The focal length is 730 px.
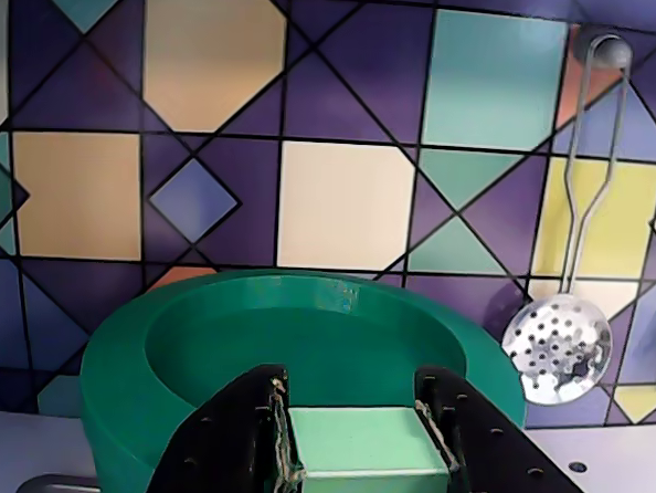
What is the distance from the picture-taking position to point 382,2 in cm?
23.1

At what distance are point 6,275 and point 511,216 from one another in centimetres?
18.7

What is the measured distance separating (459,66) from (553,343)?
10.9 cm

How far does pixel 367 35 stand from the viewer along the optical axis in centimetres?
23.5

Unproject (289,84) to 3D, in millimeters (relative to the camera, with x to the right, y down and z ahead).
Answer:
(-13, -54, 239)

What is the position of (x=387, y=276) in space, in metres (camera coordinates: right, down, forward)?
(0.022, 0.011, 0.266)

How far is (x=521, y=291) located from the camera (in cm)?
27.3

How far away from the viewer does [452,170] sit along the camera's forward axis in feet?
0.83

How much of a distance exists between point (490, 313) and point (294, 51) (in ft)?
0.40

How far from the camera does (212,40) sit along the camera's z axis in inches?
9.19

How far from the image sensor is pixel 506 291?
0.895 ft

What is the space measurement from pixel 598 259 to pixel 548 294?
0.079ft

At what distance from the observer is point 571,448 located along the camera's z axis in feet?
1.00

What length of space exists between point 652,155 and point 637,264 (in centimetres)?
4.5

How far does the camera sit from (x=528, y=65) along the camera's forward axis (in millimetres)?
242

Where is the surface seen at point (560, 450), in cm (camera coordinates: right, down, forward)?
(10.0, 8.8, 30.2)

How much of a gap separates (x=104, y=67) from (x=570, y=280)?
18.4 cm

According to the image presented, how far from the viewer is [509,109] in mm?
247
